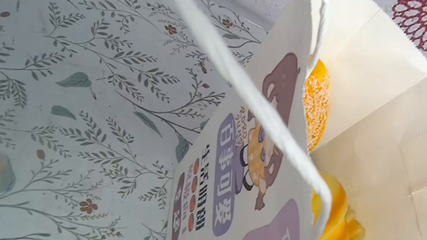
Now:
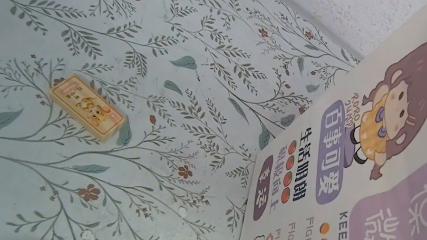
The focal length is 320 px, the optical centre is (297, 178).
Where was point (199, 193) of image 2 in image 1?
[109, 226]
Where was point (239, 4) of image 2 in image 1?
[138, 0]
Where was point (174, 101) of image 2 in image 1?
[66, 129]
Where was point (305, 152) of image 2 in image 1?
[205, 173]
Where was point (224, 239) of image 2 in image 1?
out of view
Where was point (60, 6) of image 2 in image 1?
out of view
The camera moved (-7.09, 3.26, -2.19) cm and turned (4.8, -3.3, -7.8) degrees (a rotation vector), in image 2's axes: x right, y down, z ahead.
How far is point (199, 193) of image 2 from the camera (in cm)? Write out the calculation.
In image 1: (109, 226)
Lens distortion: small
With the camera's turn undone = (109, 226) rotated by (-4.8, 3.3, 7.8) degrees = (124, 227)
Shift in x = 124 - 199 = -75 px
Pixels from centre = 124 - 297 = -173 px
Depth = (focal length * move right - pixels from centre * move ahead) / shift = (320 * (-7.09) - (-173) * (-2.19)) / (-75) = (-2268.8 - 378.87) / (-75) = -2647.67 / (-75) = 35.3 cm
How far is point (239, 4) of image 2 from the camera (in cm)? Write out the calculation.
In image 1: (138, 0)
Lens distortion: small, but non-square pixels can throw off triangulation
Estimated depth: about 47.4 cm
